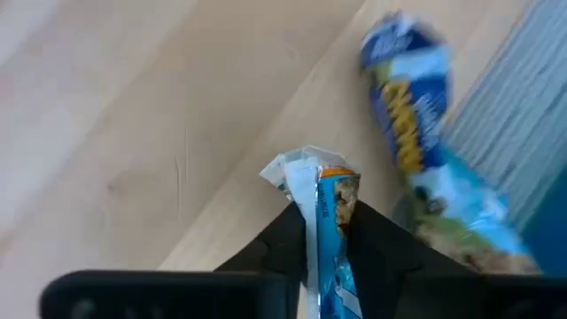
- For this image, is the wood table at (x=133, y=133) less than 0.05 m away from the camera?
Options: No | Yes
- No
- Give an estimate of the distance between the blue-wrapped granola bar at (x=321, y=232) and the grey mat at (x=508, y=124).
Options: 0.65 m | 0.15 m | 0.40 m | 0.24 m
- 0.15 m
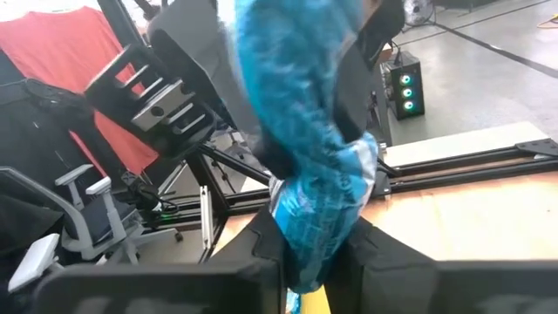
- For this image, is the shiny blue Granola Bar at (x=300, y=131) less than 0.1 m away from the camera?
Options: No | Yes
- Yes
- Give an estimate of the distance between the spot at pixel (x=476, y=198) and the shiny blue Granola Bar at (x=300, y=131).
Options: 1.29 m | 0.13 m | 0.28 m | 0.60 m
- 0.60 m
